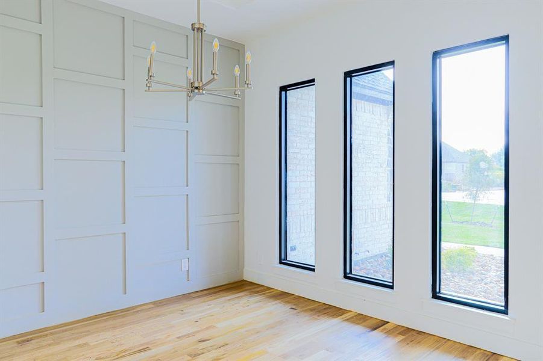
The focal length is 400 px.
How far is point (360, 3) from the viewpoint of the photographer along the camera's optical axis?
11.6ft

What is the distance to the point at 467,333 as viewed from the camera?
2904 millimetres

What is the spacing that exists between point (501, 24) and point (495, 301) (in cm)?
196

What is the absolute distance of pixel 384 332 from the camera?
10.3 feet

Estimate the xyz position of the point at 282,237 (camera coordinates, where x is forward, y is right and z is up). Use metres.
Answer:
(4.39, 0.13, -0.64)

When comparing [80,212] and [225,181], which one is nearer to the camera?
[80,212]

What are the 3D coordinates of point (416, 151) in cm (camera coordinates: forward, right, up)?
(319, 117, 24)

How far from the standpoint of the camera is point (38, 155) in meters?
3.23

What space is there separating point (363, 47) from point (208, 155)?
1961 mm

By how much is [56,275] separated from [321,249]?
93.6 inches

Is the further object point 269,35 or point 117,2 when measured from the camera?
point 269,35

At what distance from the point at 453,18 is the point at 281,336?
109 inches

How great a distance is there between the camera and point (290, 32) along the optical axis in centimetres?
418

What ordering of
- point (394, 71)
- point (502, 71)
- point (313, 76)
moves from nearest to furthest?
point (502, 71) → point (394, 71) → point (313, 76)

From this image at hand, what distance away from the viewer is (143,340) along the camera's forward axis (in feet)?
9.90

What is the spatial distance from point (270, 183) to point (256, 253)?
2.78ft

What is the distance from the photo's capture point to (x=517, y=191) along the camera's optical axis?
2.69 m

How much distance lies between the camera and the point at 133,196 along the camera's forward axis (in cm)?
378

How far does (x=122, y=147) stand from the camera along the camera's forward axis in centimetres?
371

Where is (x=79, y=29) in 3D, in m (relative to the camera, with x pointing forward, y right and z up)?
(3.44, -1.67, 1.32)

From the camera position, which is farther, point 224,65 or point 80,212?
point 224,65

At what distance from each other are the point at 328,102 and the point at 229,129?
4.27 feet

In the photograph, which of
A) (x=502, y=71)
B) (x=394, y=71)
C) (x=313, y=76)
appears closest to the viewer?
(x=502, y=71)
